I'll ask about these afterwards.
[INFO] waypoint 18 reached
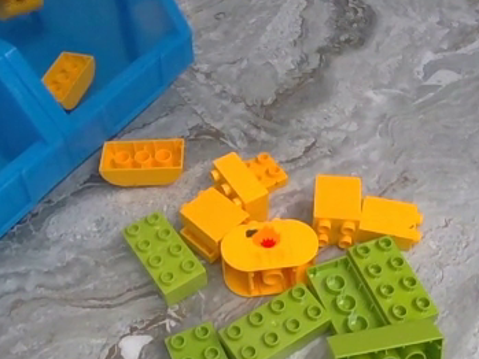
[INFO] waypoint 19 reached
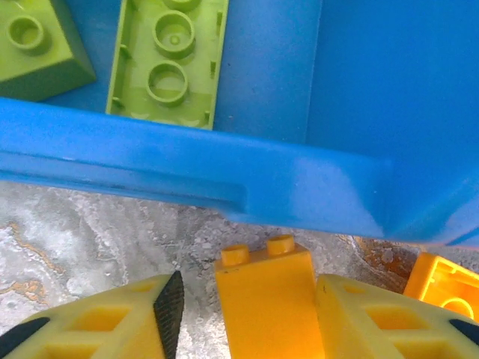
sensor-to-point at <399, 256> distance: 4.5 inches
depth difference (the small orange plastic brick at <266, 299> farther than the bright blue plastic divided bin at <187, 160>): 1.7 inches
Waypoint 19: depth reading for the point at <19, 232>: 3.9 inches
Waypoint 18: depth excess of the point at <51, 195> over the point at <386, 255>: 2.7 inches
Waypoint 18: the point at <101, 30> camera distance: 20.6 inches
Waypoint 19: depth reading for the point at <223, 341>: 4.2 inches
